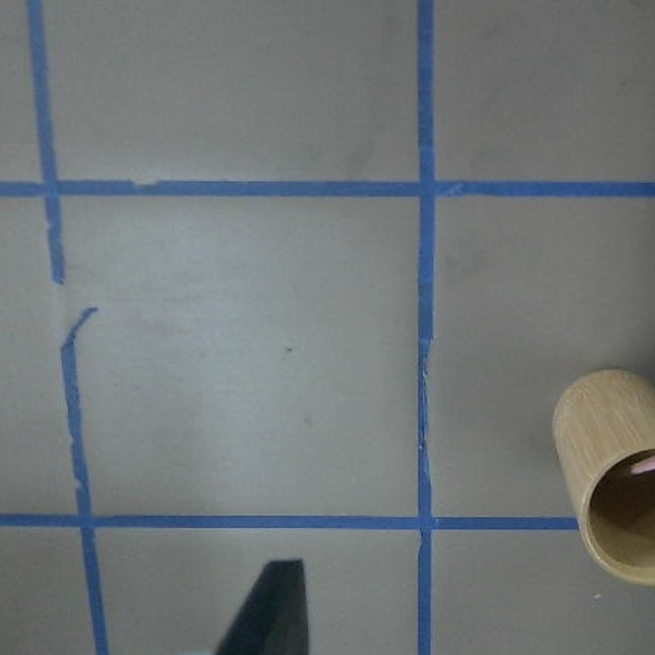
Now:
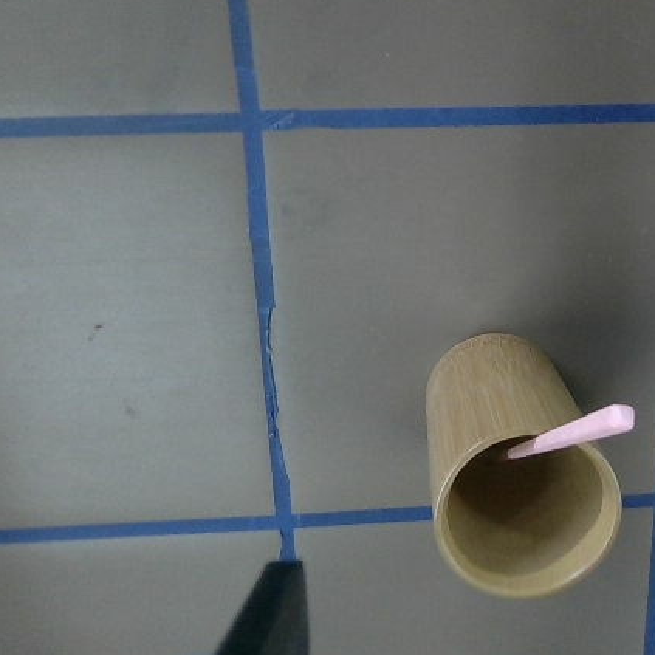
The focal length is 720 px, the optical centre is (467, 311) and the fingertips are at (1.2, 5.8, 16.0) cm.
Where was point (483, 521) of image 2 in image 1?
[611, 525]
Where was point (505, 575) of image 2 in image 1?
[634, 566]
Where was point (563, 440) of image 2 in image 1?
out of view
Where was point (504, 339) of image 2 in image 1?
[624, 375]
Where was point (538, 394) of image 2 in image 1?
out of view
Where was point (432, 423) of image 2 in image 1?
[566, 440]
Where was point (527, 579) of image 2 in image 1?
[652, 570]
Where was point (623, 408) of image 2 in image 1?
out of view
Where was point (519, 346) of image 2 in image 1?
[638, 380]
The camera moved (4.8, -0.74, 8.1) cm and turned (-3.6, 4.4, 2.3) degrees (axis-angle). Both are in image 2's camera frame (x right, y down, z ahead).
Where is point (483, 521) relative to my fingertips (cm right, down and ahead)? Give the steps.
Match in image 1: (611, 525)
Lens distortion: small
Without the rotation = (611, 525) rotated by (3.6, -4.4, -2.3) degrees = (560, 470)
Parallax in x = 560 - 483 = 77 px
Pixels from centre = 560 - 467 = 93 px
Depth = (focal length * move right - pixels from centre * move ahead) / parallax = (720 * 4.8 - 93 * 8.1) / 77 = (3456 - 753.3) / 77 = 2702.7 / 77 = 35.1 cm
Right of the camera = (x - centre x) * depth / focal length = (483 - 467) * 35.1 / 720 = 0.8 cm
Down from the camera = (y - centre y) * depth / focal length = (521 - 311) * 35.1 / 720 = 10.2 cm
From the fingertips = (right, down, depth) - fingertips = (0.8, 10.2, 35.1) - (1.2, 5.8, 16.0) = (-0.4, 4.4, 19.1) cm
Would closing now pinch that exact spot? no
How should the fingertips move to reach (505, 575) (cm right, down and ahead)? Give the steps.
Match in image 1: (634, 566)
Lens distortion: small
Without the rotation = (634, 566) rotated by (3.6, -4.4, -2.3) degrees = (583, 507)
Parallax in x = 583 - 505 = 78 px
Pixels from centre = 583 - 467 = 116 px
Depth = (focal length * move right - pixels from centre * move ahead) / parallax = (720 * 4.8 - 116 * 8.1) / 78 = (3456 - 939.6) / 78 = 2516.4 / 78 = 32.3 cm
Right of the camera = (x - centre x) * depth / focal length = (505 - 467) * 32.3 / 720 = 1.7 cm
Down from the camera = (y - centre y) * depth / focal length = (575 - 311) * 32.3 / 720 = 11.8 cm
From the fingertips = (right, down, depth) - fingertips = (1.7, 11.8, 32.3) - (1.2, 5.8, 16.0) = (0.5, 6.0, 16.3) cm
Would closing now pinch that exact spot? no
